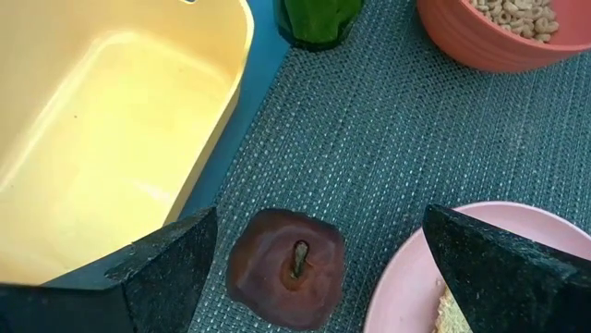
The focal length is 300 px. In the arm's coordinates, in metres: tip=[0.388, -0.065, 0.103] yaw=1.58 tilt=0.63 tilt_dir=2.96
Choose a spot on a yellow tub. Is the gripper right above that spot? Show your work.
Yellow tub: pixel (121, 130)
Spot straight below the gripper: (308, 228)
Gap right in the picture ~ -0.125 m
Gap up in the picture ~ 0.073 m
Picture right, in the arm's axes = (cos(yaw), sin(yaw)) = (cos(1.58), sin(1.58)) = (-0.009, 1.000)
Picture up, in the arm's axes = (-sin(yaw), cos(yaw)) = (-1.000, -0.009)
Move = gap right * picture right + gap up * picture up = -0.125 * (-0.009, 1.000) + 0.073 * (-1.000, -0.009) = (-0.072, -0.126) m
Target = tip + move = (0.388, -0.065) + (-0.072, -0.126) = (0.316, -0.191) m
Distance to move = sqrt((-0.072)**2 + (-0.126)**2) = 0.145 m
Lined up (within 0.02 m)? 0.145 >= 0.02, so no
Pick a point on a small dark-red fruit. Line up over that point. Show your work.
Small dark-red fruit: pixel (287, 266)
Spot straight below the gripper: (308, 228)
Gap right in the picture ~ -0.010 m
Gap up in the picture ~ -0.018 m
Picture right, in the arm's axes = (cos(yaw), sin(yaw)) = (cos(1.58), sin(1.58)) = (-0.009, 1.000)
Picture up, in the arm's axes = (-sin(yaw), cos(yaw)) = (-1.000, -0.009)
Move = gap right * picture right + gap up * picture up = -0.010 * (-0.009, 1.000) + (-0.018) * (-1.000, -0.009) = (0.018, -0.010) m
Target = tip + move = (0.388, -0.065) + (0.018, -0.010) = (0.406, -0.075) m
Distance to move = sqrt(0.018**2 + (-0.010)**2) = 0.021 m
Lined up before moving (within 0.02 m)? 0.021 >= 0.02, so no
